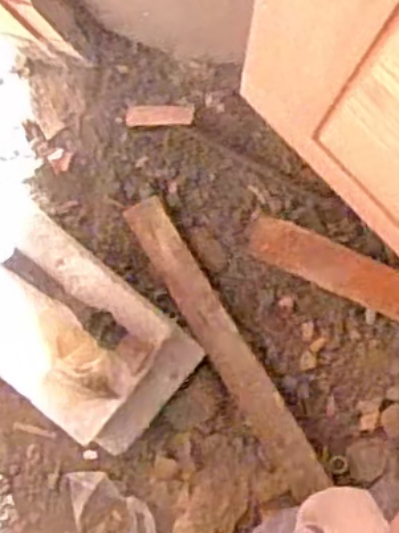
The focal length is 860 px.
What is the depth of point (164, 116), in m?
1.278
